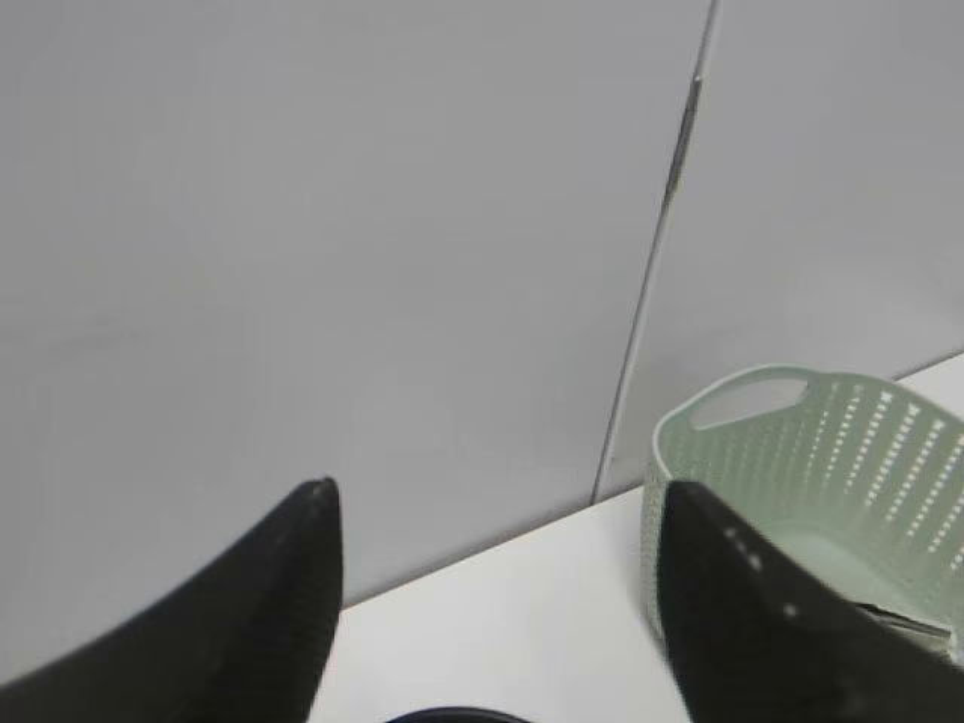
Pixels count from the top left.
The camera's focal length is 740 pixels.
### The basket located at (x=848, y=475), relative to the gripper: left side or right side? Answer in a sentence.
I'm going with right.

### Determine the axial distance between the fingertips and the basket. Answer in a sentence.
It's 8.5 inches.

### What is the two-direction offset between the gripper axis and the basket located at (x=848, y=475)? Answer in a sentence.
Shift 6.8 inches right and 4.6 inches down.

